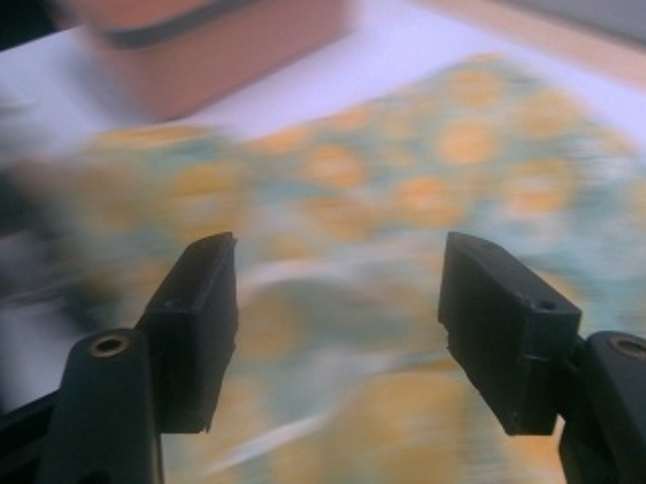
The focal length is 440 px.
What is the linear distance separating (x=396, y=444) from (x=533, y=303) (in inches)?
6.11

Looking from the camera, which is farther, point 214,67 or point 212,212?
point 214,67

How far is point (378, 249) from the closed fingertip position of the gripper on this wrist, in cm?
16.6

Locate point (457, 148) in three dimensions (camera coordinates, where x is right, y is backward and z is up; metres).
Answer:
(0.093, -0.311, 0.065)

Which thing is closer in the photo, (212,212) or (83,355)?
(83,355)

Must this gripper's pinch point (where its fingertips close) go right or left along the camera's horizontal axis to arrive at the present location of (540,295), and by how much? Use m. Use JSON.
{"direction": "right", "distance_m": 0.034}

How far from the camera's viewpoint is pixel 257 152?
0.326m

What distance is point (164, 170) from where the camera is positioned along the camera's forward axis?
12.20 inches

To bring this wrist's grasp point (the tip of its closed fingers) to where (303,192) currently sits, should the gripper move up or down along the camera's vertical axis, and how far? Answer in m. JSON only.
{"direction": "up", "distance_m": 0.041}

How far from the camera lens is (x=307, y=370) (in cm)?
22.9

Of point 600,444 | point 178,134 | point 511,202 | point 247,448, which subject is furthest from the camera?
point 178,134

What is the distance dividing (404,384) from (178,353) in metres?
0.173

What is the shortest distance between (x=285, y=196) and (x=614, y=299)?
0.203 metres

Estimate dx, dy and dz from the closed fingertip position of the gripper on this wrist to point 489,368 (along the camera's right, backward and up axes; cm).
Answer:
(2.8, 3.0, -1.7)

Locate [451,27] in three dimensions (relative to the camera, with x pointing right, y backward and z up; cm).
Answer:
(12.6, -43.7, 21.2)

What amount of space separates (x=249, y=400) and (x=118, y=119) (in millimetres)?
284

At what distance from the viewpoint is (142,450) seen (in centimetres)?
4.8

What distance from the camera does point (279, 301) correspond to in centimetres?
25.5

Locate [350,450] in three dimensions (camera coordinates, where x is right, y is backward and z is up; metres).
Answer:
(0.012, -0.203, -0.097)

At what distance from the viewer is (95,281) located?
0.258 metres

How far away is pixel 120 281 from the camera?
0.852 ft

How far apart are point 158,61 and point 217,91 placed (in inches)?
2.34

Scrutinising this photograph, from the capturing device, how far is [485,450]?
0.656ft

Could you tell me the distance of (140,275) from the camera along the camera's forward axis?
0.262 m

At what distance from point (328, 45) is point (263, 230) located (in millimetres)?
236

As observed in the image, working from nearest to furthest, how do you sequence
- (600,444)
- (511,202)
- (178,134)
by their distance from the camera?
(600,444) < (511,202) < (178,134)

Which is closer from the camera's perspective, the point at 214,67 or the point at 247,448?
the point at 247,448
